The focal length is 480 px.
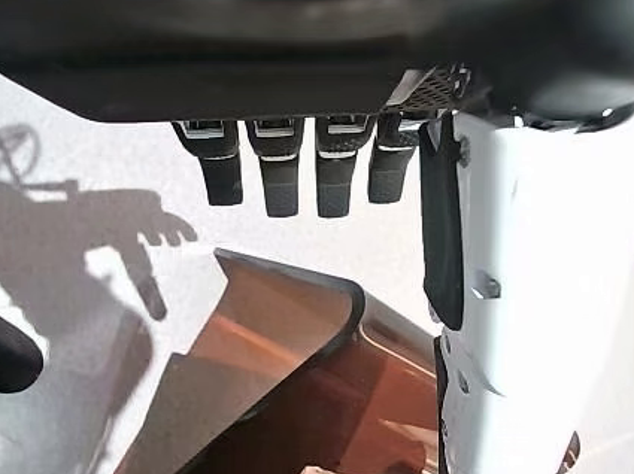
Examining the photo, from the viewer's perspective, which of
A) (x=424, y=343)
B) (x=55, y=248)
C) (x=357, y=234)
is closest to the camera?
(x=424, y=343)

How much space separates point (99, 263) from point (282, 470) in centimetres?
35.4

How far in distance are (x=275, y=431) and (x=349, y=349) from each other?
0.267 ft

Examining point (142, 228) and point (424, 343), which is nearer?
point (424, 343)

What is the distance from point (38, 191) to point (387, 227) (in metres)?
0.496

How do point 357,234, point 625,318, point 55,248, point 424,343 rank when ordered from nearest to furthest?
point 424,343, point 55,248, point 357,234, point 625,318

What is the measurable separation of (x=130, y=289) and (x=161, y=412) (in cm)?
15.3

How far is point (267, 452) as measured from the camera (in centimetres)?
30.9

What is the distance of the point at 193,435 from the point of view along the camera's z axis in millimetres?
589

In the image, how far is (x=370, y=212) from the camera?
76.9 centimetres

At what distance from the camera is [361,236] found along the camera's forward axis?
2.477 feet

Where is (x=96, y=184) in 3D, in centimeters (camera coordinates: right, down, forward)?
(-25.7, -6.1, 55.3)

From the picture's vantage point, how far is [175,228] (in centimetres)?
59.9

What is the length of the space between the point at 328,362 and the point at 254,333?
1.241 ft

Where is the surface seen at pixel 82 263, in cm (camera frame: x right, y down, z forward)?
(-26.7, 3.0, 54.0)

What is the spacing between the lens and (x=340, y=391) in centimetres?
29.1

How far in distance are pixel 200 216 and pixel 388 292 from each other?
0.329 m

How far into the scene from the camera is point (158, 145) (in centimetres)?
59.7

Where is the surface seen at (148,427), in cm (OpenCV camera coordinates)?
(-20.1, 22.7, 56.3)

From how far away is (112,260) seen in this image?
557mm

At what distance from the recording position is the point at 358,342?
27.3 centimetres

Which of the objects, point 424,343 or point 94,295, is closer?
point 424,343
